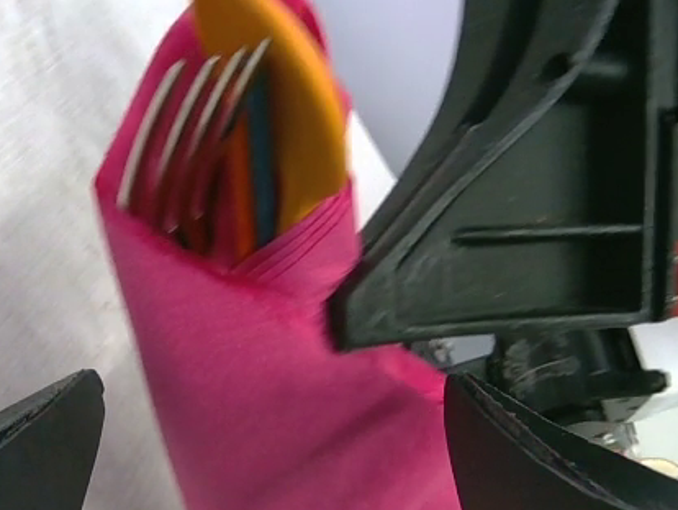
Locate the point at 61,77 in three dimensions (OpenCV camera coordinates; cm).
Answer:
(-12.0, -7.7, 27.8)

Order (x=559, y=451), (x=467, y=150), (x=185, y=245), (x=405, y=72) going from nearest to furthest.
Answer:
(x=559, y=451) → (x=185, y=245) → (x=467, y=150) → (x=405, y=72)

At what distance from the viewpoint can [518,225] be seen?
0.161 m

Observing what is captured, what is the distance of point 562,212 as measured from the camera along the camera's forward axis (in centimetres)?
16.9

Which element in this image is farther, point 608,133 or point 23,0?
point 23,0

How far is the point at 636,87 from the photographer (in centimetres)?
16.4

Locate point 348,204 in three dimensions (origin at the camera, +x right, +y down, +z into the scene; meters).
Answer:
(0.002, -0.010, 0.130)

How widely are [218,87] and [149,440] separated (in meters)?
0.171

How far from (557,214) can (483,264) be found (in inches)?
1.02

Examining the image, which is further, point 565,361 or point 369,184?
point 369,184

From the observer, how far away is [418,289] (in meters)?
0.150

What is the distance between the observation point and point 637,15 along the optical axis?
0.538ft

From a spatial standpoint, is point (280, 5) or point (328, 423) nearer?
point (280, 5)

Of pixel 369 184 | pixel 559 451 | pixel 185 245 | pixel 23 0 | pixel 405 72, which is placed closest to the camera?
pixel 559 451

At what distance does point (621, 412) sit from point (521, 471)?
31.4cm

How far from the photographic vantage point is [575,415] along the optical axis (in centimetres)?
37.6

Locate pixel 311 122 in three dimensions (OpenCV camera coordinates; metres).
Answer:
(-0.005, -0.023, 0.117)

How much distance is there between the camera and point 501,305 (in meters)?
0.161

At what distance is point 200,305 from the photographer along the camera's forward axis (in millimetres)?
128

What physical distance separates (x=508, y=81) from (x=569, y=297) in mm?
60

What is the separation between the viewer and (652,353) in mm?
376

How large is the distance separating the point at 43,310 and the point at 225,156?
0.446ft
